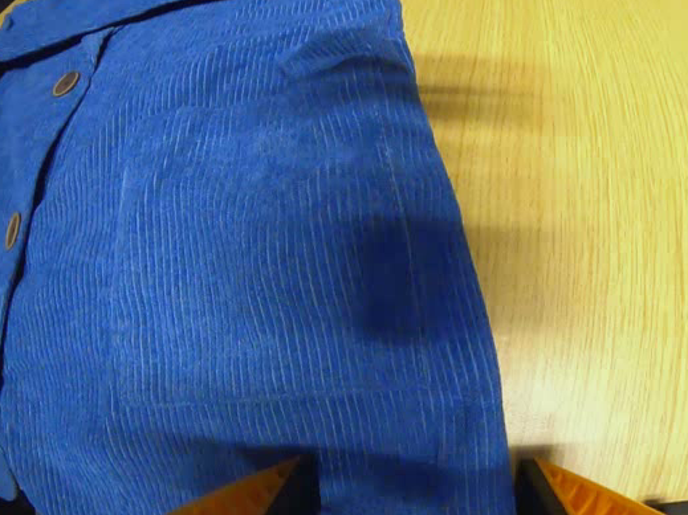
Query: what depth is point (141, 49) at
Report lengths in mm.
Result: roughly 190 mm
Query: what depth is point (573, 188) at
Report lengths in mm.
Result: roughly 137 mm
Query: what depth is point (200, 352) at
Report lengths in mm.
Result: roughly 132 mm
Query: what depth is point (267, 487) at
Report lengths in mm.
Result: roughly 105 mm
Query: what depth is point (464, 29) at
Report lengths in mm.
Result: roughly 174 mm
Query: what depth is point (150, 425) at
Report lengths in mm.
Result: roughly 129 mm
